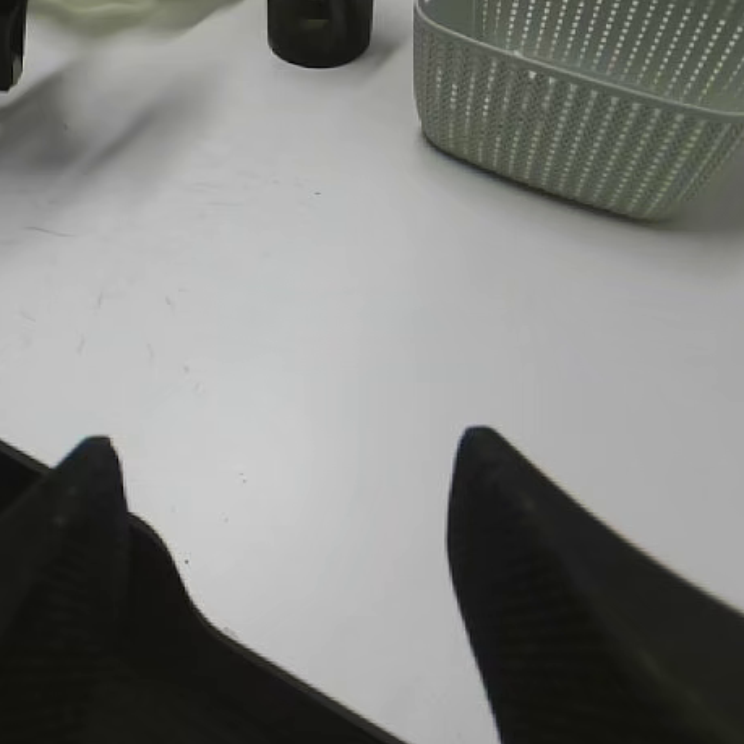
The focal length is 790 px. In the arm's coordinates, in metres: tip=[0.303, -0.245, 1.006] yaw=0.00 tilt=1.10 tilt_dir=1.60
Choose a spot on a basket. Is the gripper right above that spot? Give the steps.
Basket: at (603, 89)
Where the gripper would land: below the image
Offset right in the image: about 0.160 m
Offset up in the image: about 0.293 m
Image right, in the arm's axes = (cos(yaw), sin(yaw)) = (cos(0.00), sin(0.00)) = (1.000, 0.000)
Image up, in the arm's axes = (-sin(yaw), cos(yaw)) = (0.000, 1.000)
Move = offset right * image right + offset up * image up = 0.160 * (1.000, 0.000) + 0.293 * (0.000, 1.000) = (0.160, 0.293) m
Goal = tip + move = (0.303, -0.245) + (0.160, 0.293) = (0.463, 0.048) m
Distance to move = sqrt(0.160^2 + 0.293^2) = 0.334 m
Lined up (within 0.02 m)? 0.334 >= 0.02, so no
